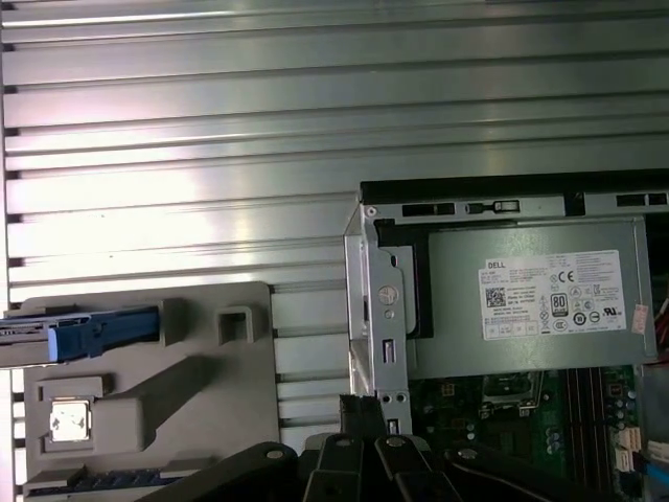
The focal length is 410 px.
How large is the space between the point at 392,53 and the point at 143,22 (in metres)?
0.23

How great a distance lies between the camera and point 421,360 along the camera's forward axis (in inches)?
8.42

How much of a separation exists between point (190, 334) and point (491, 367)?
256mm

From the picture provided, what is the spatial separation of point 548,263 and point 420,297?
0.07 metres

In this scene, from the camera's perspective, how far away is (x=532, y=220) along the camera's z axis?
0.703 feet

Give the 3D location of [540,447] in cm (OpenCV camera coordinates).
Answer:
(17.8, 16.4, 35.2)

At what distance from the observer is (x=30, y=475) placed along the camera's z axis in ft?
1.15

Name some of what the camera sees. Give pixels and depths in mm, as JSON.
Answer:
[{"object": "disk", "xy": [94, 333], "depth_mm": 235}, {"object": "grey power supply", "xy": [461, 345], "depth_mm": 215}]

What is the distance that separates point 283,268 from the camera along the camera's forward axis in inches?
14.71

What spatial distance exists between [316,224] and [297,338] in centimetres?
10.4

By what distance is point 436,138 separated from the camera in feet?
1.26

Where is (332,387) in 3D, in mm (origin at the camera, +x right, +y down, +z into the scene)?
(-2, 117, 369)

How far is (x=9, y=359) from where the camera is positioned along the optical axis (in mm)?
212

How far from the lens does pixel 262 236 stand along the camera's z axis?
1.229 ft

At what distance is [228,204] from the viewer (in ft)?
1.23

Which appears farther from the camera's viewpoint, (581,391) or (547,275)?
(581,391)

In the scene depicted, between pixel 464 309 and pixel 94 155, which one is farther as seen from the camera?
pixel 94 155

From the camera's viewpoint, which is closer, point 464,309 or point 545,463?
point 464,309
